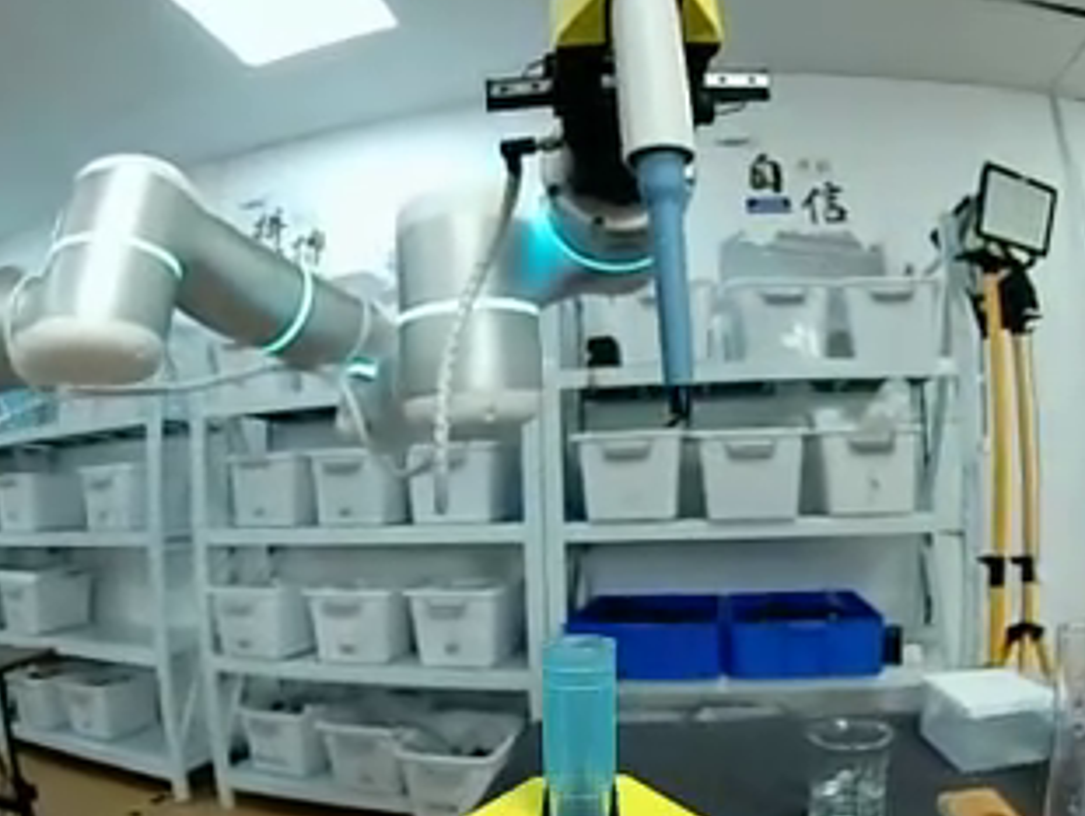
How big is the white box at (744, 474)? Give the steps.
Physical size ≈ 25.4 cm
Endpoints: (701, 474), (799, 474)
Apparent size = 799 − 701 = 98 px
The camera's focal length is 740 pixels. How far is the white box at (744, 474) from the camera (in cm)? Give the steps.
Distance from the camera = focal length × physical size ÷ apparent size = 740 × 25.4 ÷ 98 = 191.8 cm
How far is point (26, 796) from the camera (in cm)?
113.5
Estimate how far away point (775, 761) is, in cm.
68.3
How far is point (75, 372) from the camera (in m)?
0.475
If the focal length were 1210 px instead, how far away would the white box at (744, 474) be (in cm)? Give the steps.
Distance from the camera = focal length × physical size ÷ apparent size = 1210 × 25.4 ÷ 98 = 313.6 cm
